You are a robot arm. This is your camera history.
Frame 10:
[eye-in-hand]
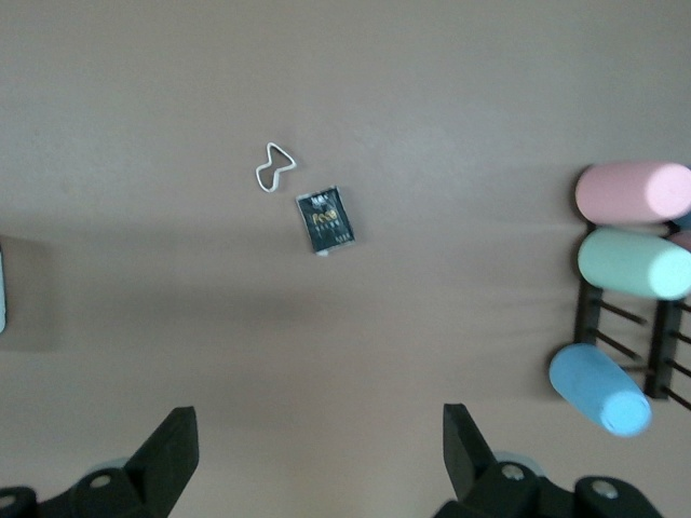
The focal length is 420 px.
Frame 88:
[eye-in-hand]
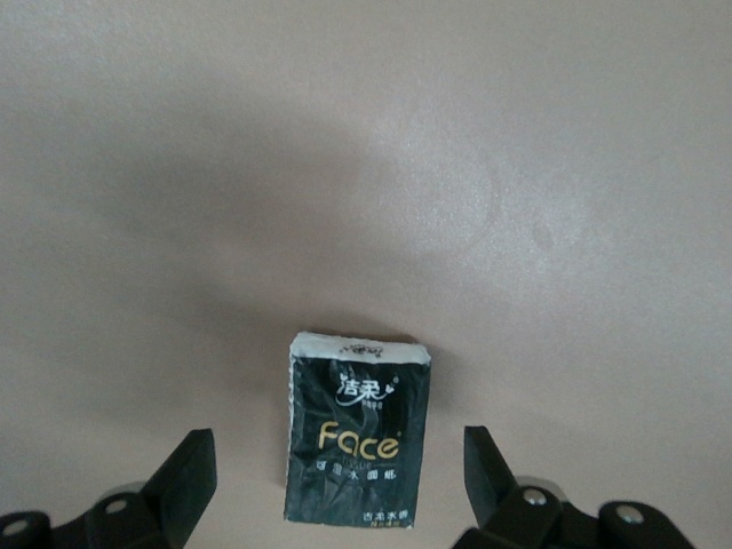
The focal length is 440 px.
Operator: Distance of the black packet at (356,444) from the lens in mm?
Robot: 159 millimeters
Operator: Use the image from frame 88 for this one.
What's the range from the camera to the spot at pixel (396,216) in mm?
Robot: 172 millimeters
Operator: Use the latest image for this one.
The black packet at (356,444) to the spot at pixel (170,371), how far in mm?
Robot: 83 millimeters
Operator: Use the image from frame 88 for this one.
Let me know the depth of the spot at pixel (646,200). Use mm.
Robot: 174 millimeters
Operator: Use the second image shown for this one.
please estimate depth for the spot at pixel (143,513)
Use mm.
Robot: 102 millimeters
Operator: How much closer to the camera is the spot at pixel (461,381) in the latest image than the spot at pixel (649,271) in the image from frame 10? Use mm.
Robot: 242 millimeters
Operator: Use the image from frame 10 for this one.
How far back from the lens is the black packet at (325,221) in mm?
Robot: 514 millimeters
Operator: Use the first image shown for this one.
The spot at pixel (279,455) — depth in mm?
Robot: 594 millimeters
